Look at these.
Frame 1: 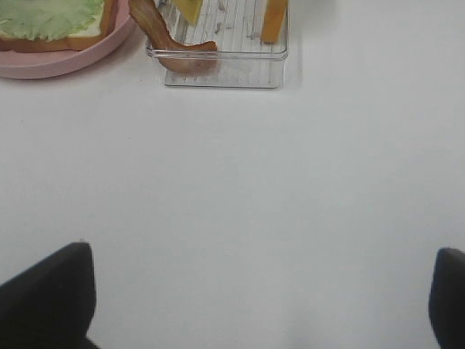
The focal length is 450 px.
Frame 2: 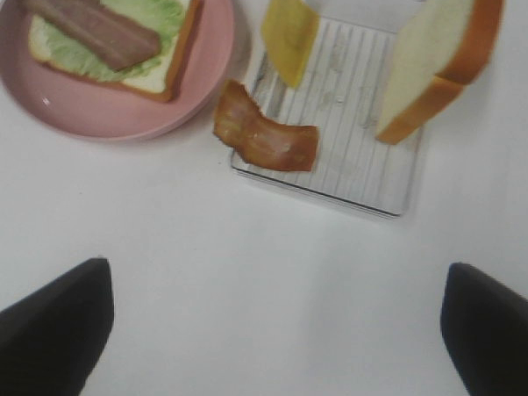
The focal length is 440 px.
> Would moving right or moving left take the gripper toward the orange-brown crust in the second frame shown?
right
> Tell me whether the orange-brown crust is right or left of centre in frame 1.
left
